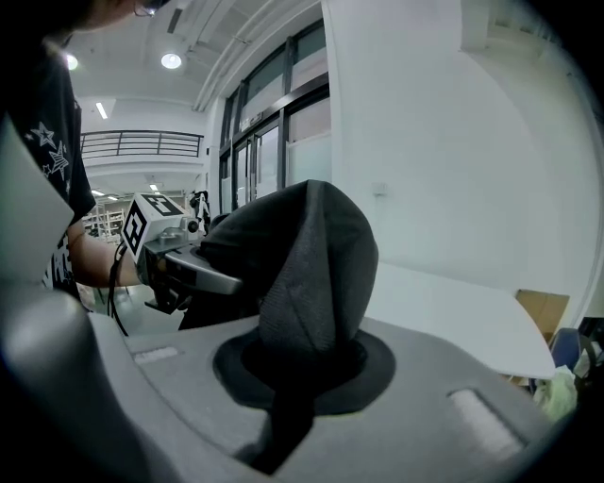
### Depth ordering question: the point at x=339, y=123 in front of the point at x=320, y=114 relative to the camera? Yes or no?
Yes

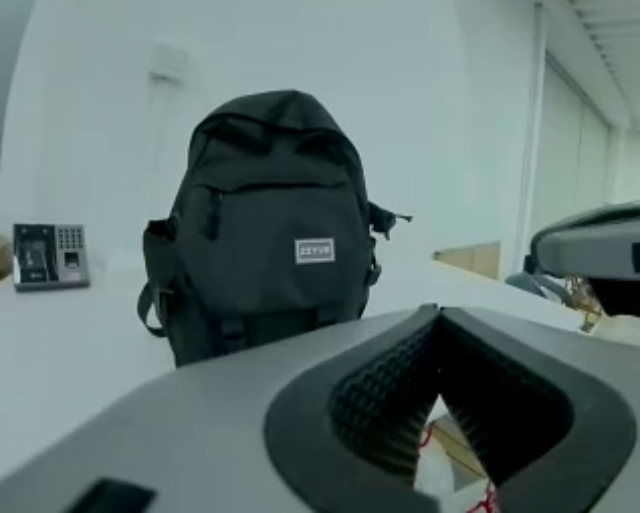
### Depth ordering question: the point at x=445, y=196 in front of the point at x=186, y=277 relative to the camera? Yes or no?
No

